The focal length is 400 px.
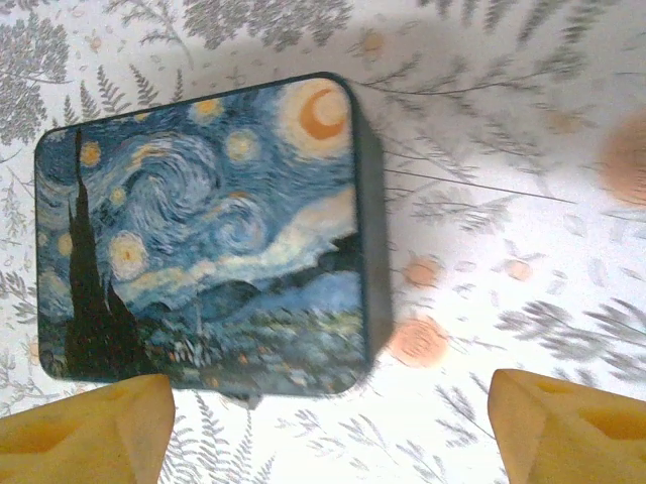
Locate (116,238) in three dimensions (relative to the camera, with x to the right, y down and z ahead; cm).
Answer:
(-10.0, -0.2, 18.6)

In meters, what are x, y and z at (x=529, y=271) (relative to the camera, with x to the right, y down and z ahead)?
(0.103, 0.015, 0.198)

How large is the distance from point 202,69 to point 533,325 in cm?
25.4

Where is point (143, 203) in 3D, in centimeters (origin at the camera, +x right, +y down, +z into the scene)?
(-8.4, -1.8, 18.1)

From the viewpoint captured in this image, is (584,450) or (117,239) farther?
(117,239)

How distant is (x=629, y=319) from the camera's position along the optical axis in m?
0.184

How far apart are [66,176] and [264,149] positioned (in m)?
0.112

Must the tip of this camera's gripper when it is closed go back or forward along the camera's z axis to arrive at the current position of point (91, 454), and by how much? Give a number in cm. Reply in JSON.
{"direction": "back", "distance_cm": 3.0}

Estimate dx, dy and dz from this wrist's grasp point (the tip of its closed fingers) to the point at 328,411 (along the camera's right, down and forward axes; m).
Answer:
(0.000, 0.064, 0.136)

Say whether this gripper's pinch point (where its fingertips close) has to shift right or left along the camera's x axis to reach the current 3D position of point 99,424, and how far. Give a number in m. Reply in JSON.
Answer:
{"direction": "left", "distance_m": 0.041}

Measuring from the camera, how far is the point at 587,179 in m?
0.191

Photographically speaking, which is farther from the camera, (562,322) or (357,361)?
(562,322)

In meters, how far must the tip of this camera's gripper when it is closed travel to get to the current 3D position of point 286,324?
0.067

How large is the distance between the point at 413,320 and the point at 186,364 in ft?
0.387

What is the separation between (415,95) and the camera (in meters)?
0.218

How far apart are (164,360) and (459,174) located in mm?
173

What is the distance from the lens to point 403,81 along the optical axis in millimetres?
220

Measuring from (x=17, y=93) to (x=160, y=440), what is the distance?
0.357 metres

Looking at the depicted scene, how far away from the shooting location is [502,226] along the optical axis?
202 mm

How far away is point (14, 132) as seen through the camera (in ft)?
1.048

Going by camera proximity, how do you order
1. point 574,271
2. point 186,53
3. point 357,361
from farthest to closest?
point 186,53
point 574,271
point 357,361

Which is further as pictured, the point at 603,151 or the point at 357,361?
the point at 603,151

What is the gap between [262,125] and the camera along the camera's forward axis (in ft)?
0.533

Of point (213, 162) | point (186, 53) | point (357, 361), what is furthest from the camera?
point (186, 53)

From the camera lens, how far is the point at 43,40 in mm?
311

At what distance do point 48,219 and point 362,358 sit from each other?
0.571 ft

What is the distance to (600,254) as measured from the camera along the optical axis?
0.617ft
